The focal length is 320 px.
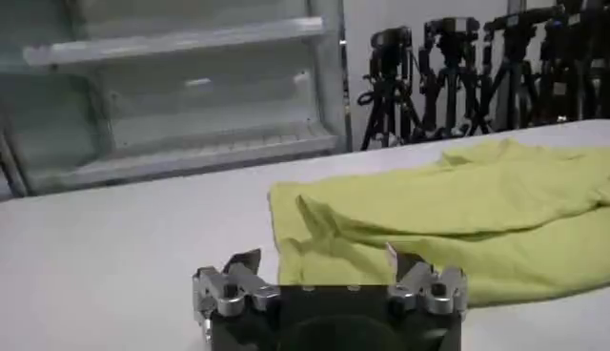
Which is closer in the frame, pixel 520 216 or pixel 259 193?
pixel 520 216

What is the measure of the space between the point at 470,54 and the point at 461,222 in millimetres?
1237

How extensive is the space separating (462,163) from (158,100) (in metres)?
1.238

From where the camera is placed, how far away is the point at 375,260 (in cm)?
26.8

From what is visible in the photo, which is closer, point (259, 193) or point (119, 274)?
point (119, 274)

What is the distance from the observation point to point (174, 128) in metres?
1.361

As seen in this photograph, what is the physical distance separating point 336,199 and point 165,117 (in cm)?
117.8

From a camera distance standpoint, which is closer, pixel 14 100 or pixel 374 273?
pixel 374 273

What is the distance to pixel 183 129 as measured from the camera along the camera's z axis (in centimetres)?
136.6

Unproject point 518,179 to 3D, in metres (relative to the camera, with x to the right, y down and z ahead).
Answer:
(0.270, 0.000, 0.395)

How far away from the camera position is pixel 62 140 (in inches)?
42.22

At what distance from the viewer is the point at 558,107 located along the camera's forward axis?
1235 mm

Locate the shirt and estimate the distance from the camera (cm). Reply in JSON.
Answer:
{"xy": [458, 215], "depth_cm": 33.0}

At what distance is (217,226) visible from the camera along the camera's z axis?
1.224 feet

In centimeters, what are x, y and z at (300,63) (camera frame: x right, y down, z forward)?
(-2.3, -49.5, 134.0)

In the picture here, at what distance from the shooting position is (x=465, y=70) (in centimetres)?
123.4

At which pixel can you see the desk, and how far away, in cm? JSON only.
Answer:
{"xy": [114, 248], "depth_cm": 34.7}

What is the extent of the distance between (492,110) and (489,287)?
147.6 cm

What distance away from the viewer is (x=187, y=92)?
4.336 feet
